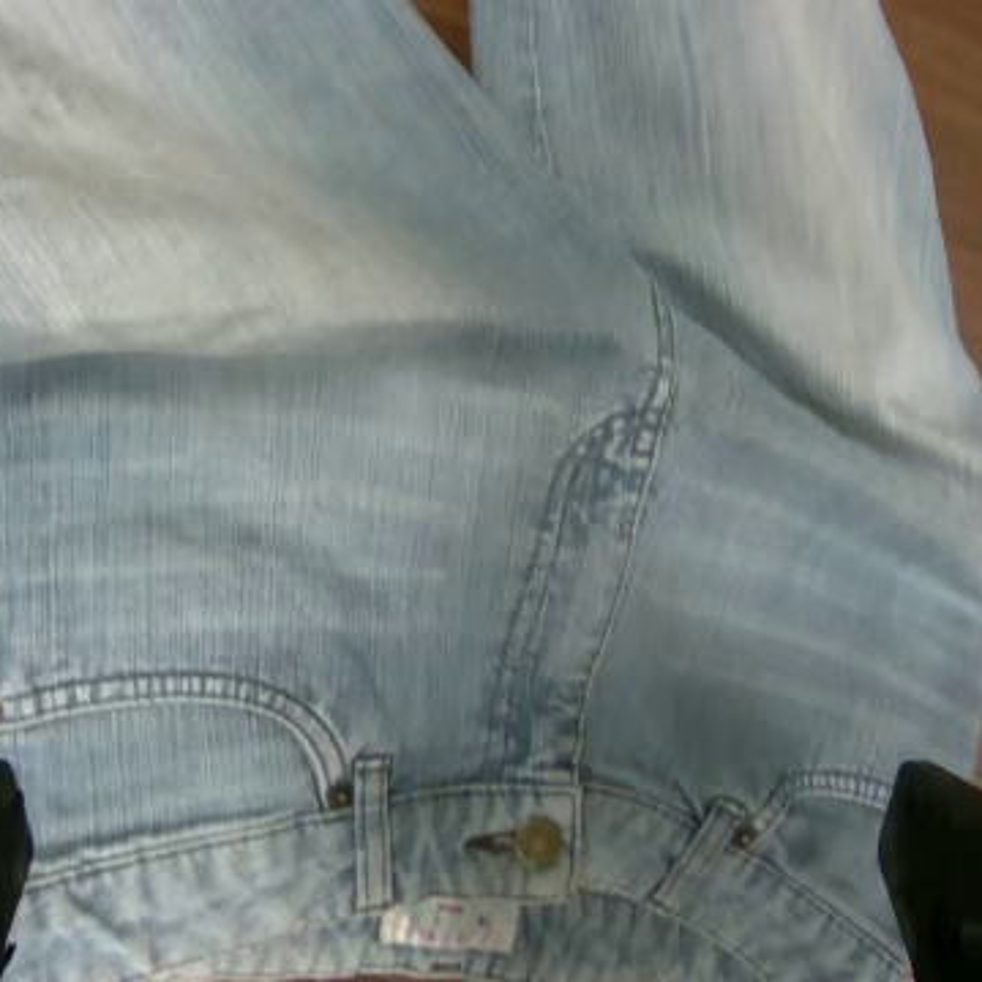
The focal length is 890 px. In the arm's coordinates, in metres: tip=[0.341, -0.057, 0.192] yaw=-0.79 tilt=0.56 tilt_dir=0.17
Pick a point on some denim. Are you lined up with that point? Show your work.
Denim: pixel (465, 500)
Where the gripper would land: (249, 595)
Gap right in the picture ≈ 0.071 m
Gap up in the picture ≈ 0.031 m
Picture right, in the arm's axes = (cos(yaw), sin(yaw)) = (cos(-0.79), sin(-0.79)) = (0.704, -0.710)
Picture up, in the arm's axes = (-sin(yaw), cos(yaw)) = (0.710, 0.704)
Move = gap right · picture right + gap up · picture up = 0.071 · (0.704, -0.710) + 0.031 · (0.710, 0.704) = (0.072, -0.029) m
New position = tip + move = (0.341, -0.057) + (0.072, -0.029) = (0.413, -0.086) m
Distance to move = √(0.072² + (-0.029)²) = 0.078 m
Lined up (within 0.02 m)? 0.078 ≥ 0.02, so no
